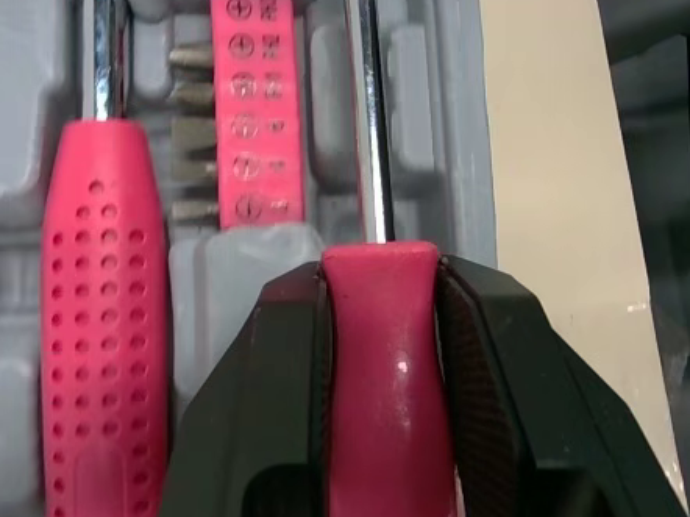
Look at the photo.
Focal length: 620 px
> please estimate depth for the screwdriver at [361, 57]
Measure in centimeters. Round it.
approx. 11 centimeters
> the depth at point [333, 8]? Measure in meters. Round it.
approx. 0.12 meters
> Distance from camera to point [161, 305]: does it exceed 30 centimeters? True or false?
false
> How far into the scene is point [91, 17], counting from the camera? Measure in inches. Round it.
approx. 4 inches
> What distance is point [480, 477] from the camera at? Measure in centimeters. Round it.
approx. 7 centimeters
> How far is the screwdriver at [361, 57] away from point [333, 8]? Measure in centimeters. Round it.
approx. 2 centimeters
